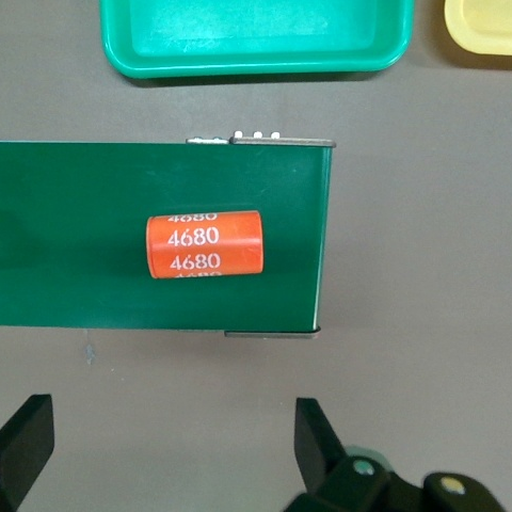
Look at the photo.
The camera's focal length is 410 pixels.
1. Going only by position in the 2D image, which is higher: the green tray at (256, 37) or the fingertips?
the green tray at (256, 37)
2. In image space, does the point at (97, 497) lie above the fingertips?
no
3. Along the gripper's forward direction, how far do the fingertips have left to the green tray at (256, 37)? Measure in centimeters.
21.7
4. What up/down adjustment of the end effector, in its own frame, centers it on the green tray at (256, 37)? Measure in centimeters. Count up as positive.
22.6
